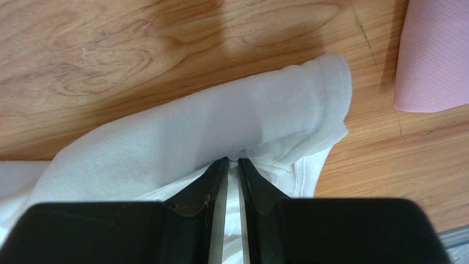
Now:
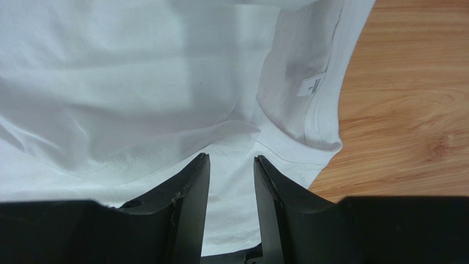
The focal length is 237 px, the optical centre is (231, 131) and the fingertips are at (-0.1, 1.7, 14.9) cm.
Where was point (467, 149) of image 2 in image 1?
[444, 203]
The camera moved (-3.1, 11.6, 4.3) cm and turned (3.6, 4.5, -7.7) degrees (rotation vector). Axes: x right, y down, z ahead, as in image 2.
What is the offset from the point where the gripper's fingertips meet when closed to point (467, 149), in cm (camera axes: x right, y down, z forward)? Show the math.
Match in image 1: (444, 203)
Lens distortion: small
Without the rotation = (444, 203) rotated by (-3.6, -4.5, 7.7) degrees = (405, 240)
Parallax in y = 240 - 149 = 91 px
Pixels from centre = 240 - 131 = 109 px
Depth = (focal length × move down - pixels from centre × move ahead) / parallax = (237 × 11.6 - 109 × 4.3) / 91 = (2749.2 - 468.7) / 91 = 2280.5 / 91 = 25.1 cm
Right of the camera ≈ 25.3 cm
Down from the camera ≈ 2.0 cm
Offset = (right, down, depth) - fingertips = (25.3, 2.0, 25.1) - (-0.1, 1.7, 14.9) = (25.4, 0.3, 10.2) cm
Between the fingers? no
